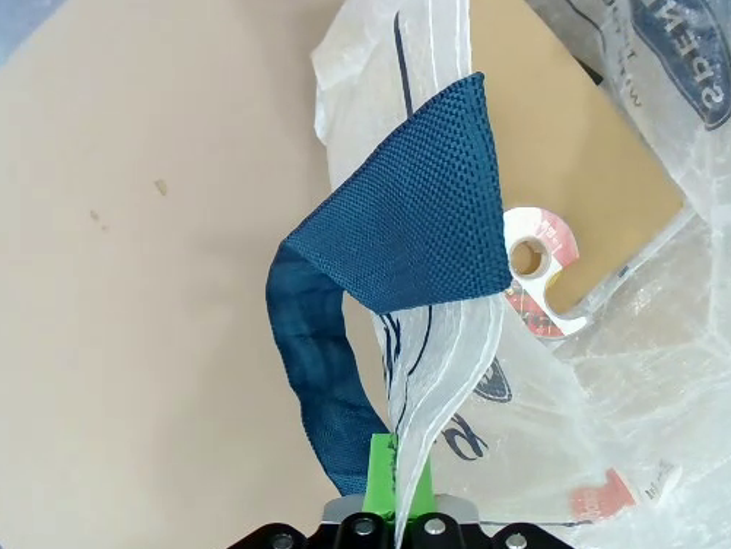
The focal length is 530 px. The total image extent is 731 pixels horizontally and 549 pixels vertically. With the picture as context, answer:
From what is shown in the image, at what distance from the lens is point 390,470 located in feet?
0.399

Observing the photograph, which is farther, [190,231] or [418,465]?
[190,231]

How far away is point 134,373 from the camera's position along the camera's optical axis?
35.7 cm

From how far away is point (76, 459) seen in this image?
1.170ft

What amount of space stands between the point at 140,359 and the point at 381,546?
0.311 metres

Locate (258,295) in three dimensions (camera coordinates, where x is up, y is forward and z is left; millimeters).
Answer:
(-14, 361, 74)

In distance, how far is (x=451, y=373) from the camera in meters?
0.111

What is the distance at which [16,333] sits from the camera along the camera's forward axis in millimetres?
346

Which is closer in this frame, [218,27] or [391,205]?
[391,205]

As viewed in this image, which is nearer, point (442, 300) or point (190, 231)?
point (442, 300)

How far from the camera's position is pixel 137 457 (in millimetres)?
361

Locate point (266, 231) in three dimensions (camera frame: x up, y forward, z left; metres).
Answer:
(0.030, 0.358, 0.068)

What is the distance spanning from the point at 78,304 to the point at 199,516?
0.606 ft

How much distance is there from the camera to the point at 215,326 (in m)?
0.360

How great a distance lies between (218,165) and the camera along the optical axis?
0.352 meters

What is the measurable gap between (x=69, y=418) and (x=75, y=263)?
0.389 ft

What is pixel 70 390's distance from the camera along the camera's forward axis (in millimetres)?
353

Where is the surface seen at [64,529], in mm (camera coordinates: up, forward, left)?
(-208, 359, 257)

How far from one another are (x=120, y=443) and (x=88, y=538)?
0.101m

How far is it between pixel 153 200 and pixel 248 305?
101 mm

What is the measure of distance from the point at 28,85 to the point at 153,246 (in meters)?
0.170
